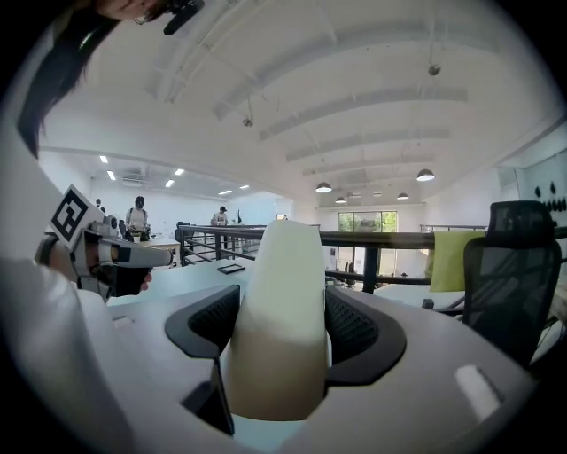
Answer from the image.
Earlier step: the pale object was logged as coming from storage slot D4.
Of the spot at x=378, y=223 and the spot at x=282, y=258, which has the smaller depth? Answer: the spot at x=282, y=258
the depth at the spot at x=289, y=139? Answer: 12.3 feet
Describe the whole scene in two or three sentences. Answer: A gripper with black ridged fingers holds a pale, smooth object above a light-coloured table in a bright, white-walled room with a high ceiling. Dark railings run across the middle, with a mesh-backed office chair to the right and a few people in the background on the left. At the left edge, a person is near a handheld device with a black-and-white square marker.
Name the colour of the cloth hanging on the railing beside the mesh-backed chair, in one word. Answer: Green
Guess how far the spot at x=230, y=208 is from the lens. Answer: 18.1 feet
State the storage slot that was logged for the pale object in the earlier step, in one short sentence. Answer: The pale object was logged as coming from storage slot D4.
Is it the spot at x=282, y=258 that the spot at x=337, y=238 lies farther from the camera than the spot at x=400, y=272? Yes or no? Answer: no
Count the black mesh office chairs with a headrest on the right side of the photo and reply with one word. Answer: One
